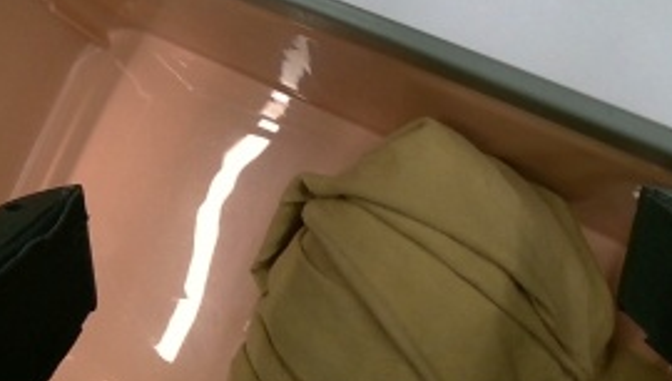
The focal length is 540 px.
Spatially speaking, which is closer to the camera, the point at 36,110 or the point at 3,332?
the point at 3,332

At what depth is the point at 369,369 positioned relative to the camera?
131mm

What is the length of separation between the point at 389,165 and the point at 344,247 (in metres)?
0.024

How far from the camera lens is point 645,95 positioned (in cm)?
18.8

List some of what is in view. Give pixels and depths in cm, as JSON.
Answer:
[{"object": "bunched brown cloth", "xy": [424, 307], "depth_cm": 12.9}]

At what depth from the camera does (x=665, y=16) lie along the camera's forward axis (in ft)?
0.619

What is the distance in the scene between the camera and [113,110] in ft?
0.742

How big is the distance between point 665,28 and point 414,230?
12.7cm

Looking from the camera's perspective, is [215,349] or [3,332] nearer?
[3,332]

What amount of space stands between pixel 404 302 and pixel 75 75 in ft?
0.597

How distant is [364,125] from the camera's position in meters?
0.201

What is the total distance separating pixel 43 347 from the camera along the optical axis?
0.074m

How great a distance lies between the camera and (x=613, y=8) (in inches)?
7.59

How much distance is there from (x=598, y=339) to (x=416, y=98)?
0.261ft

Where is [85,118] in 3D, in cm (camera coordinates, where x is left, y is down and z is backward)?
(10.8, -3.1, -22.8)

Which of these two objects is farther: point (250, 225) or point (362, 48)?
point (250, 225)

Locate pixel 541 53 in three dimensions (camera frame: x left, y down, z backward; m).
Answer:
(-0.074, -0.049, -0.196)

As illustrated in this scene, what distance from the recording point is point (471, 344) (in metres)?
0.128
